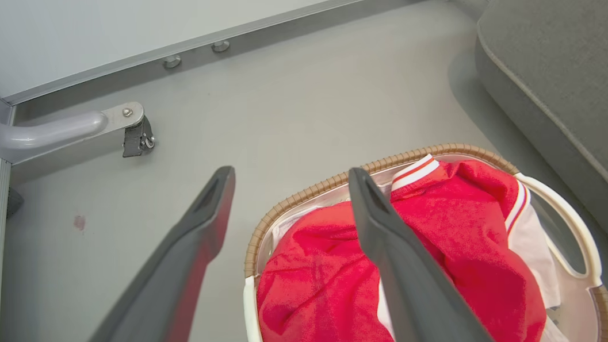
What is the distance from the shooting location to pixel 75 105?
1.671ft

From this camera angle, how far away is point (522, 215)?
28.2 centimetres

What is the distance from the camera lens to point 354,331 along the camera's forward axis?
0.757 feet

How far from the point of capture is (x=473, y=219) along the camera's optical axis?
0.253 metres

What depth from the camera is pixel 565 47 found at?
324 mm

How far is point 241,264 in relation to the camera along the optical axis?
0.395 metres

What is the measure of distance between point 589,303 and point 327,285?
23.5cm

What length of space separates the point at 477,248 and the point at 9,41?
63.5cm

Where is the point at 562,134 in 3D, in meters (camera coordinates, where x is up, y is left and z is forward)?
(0.048, -0.334, 0.368)

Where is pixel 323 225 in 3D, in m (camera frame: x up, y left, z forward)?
(-0.047, -0.017, 0.246)

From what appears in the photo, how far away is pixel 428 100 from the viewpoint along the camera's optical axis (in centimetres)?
52.0

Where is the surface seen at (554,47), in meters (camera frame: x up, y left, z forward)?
(0.149, -0.302, 0.334)

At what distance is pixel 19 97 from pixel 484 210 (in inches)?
27.37

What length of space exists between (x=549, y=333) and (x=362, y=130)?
341 mm

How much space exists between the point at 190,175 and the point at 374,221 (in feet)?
1.397

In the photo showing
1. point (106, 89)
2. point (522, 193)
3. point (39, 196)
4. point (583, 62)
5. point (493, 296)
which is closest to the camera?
point (493, 296)

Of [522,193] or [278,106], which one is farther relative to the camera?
[278,106]

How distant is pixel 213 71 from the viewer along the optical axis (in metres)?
0.549

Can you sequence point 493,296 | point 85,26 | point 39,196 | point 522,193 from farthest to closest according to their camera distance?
point 39,196
point 85,26
point 522,193
point 493,296

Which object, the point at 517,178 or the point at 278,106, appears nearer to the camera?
the point at 517,178

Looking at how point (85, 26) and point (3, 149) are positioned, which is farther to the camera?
point (85, 26)

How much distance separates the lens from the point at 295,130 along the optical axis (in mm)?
489

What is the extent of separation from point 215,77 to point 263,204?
0.952ft
